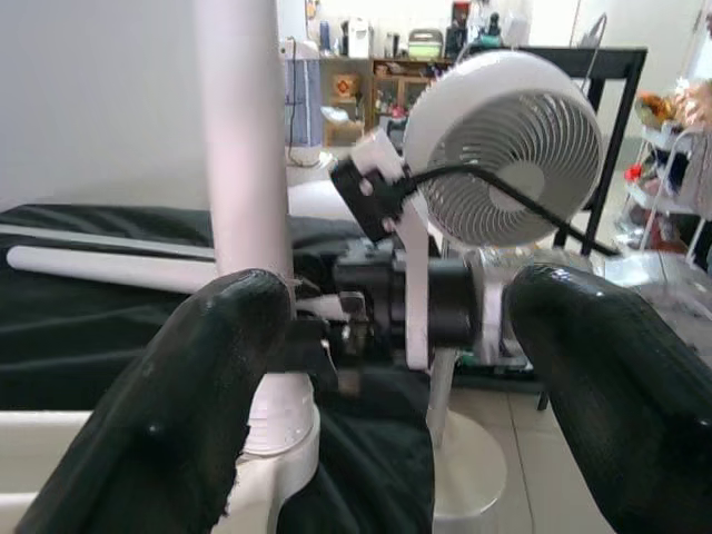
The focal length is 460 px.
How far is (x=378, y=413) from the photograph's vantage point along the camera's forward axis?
1.034 feet

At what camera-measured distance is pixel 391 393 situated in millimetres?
328

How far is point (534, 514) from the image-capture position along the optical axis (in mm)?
882

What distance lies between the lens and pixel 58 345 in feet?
1.047

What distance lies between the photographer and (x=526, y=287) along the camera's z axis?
0.094m

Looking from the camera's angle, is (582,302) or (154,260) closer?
(582,302)

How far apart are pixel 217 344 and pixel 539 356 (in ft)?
0.201

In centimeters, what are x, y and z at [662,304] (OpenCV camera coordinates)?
(13.7, 1.5, 20.4)

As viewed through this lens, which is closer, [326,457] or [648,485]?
[648,485]

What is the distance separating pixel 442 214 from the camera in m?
0.513

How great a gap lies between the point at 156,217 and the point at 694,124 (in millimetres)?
1438

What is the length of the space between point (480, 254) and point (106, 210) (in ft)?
1.833

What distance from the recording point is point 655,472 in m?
0.061

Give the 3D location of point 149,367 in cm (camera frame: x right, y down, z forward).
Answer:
(-3.1, 1.4, 6.3)

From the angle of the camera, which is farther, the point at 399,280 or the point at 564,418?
the point at 399,280

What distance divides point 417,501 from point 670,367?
246mm

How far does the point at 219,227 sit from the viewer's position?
216 mm
